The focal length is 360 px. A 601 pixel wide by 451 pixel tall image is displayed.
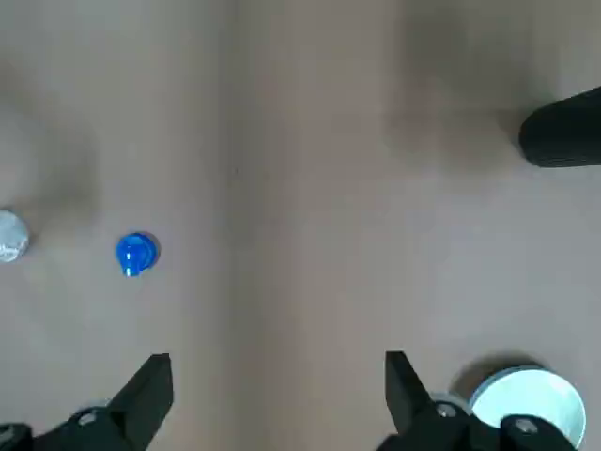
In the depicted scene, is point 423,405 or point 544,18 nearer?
point 423,405

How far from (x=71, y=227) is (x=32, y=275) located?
0.371ft

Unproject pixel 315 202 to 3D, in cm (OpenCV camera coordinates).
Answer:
(2.1, -3.9, 58.2)

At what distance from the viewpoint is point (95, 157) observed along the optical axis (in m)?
0.597

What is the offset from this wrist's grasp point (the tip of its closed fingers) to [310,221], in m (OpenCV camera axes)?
(0.022, -0.064, 0.430)

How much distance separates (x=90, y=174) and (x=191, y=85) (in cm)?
22.4

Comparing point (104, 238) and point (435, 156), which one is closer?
point (435, 156)

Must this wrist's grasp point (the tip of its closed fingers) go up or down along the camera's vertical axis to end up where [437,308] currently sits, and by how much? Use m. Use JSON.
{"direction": "down", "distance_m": 0.079}

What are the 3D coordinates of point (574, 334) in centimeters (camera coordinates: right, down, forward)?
(44.8, 17.7, 59.3)

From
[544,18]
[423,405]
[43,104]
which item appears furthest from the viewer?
[43,104]

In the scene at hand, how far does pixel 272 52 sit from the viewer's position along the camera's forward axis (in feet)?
1.837

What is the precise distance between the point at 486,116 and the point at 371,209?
226 mm

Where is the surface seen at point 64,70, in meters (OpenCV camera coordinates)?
(-0.382, -0.252, 0.580)

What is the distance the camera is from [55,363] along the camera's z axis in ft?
2.106

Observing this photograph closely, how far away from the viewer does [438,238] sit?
1.898 feet

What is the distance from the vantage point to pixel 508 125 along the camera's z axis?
0.557m

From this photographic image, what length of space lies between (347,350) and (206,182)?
364mm

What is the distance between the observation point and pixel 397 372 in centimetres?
12.5

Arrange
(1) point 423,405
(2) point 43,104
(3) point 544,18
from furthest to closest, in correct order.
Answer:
(2) point 43,104 → (3) point 544,18 → (1) point 423,405

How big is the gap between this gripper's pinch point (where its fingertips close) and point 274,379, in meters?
0.509

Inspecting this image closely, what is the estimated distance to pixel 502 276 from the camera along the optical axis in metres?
0.583

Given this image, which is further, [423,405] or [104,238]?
[104,238]

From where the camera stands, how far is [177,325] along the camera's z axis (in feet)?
2.023

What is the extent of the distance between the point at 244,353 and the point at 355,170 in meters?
0.356

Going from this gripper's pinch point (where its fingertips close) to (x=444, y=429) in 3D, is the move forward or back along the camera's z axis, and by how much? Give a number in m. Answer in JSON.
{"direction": "back", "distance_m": 0.065}

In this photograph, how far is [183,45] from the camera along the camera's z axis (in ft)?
1.862

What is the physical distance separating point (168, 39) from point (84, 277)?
16.51 inches
